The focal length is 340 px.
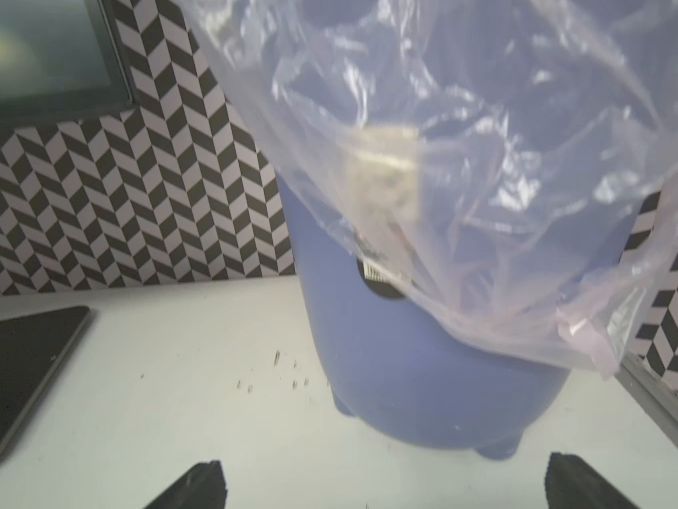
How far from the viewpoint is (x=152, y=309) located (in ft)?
1.342

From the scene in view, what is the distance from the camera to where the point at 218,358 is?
0.328m

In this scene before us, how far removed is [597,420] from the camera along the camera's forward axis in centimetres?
24.7

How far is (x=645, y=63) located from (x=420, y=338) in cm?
11.4

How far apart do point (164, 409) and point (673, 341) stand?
47.9 cm

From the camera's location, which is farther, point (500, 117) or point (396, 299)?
point (396, 299)

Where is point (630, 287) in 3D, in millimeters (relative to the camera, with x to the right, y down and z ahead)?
(129, 14, 142)

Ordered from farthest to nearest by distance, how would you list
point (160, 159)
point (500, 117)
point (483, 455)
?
1. point (160, 159)
2. point (483, 455)
3. point (500, 117)

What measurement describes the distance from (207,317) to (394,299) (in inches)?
12.06

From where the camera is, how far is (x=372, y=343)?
6.48 inches

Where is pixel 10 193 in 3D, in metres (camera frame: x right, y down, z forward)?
(-0.399, -0.068, 0.429)

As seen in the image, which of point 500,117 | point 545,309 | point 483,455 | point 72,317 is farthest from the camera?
point 72,317

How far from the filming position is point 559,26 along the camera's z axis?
78 millimetres

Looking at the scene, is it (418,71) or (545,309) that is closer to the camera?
(418,71)

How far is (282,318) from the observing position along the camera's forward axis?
0.380 meters

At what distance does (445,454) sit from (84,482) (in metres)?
0.248

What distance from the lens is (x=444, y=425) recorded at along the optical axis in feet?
0.605

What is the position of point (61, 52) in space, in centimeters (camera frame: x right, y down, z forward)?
(-13.1, -8.8, 16.9)

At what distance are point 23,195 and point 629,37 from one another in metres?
0.575

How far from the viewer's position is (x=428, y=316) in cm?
14.5

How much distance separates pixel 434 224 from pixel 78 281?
0.545 metres

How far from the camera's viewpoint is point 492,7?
0.082 m

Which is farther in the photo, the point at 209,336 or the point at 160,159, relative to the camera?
the point at 160,159
